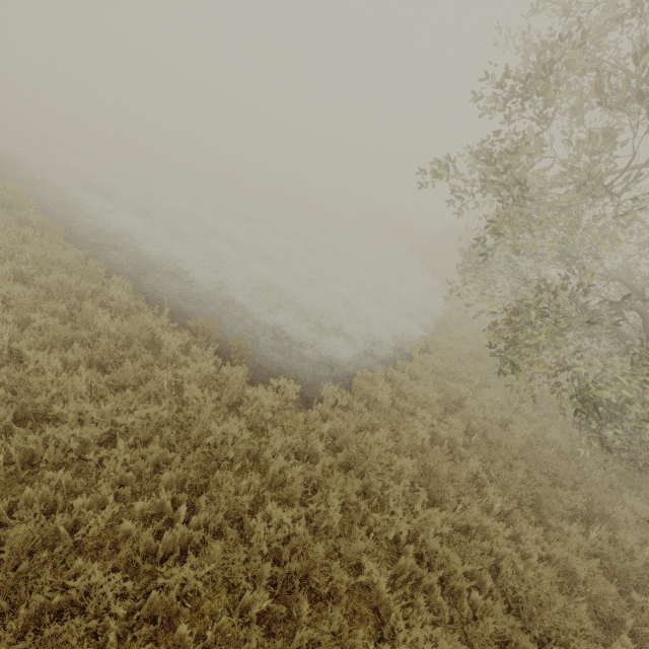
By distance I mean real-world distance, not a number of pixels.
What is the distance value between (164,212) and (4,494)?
13419mm

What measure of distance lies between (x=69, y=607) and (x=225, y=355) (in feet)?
14.7

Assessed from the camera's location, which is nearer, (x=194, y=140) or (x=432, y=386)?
(x=432, y=386)

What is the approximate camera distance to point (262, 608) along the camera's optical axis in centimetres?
328

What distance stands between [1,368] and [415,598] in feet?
20.2

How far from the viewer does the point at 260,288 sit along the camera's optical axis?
11.0 meters

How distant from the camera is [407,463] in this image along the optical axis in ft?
17.7

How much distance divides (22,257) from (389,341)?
9772 mm

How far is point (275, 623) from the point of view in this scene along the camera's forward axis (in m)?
3.41

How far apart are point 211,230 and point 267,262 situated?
3274 mm

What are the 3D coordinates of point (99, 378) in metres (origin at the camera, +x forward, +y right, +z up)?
(4.95, -3.43, -0.83)

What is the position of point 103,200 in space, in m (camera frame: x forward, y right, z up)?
(12.74, -8.66, 4.88)

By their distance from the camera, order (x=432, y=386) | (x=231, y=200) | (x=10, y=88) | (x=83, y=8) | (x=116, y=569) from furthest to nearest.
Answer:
(x=83, y=8) → (x=10, y=88) → (x=231, y=200) → (x=432, y=386) → (x=116, y=569)

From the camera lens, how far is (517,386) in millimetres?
7305

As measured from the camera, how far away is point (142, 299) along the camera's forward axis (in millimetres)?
7109

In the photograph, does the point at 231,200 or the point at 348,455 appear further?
the point at 231,200

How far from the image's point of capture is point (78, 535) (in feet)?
11.3

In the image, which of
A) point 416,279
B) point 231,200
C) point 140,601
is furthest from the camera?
point 231,200

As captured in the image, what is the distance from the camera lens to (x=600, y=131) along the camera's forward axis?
786cm

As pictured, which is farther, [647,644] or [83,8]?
[83,8]

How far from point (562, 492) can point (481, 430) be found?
179 cm

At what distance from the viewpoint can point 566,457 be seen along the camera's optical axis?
25.8 feet
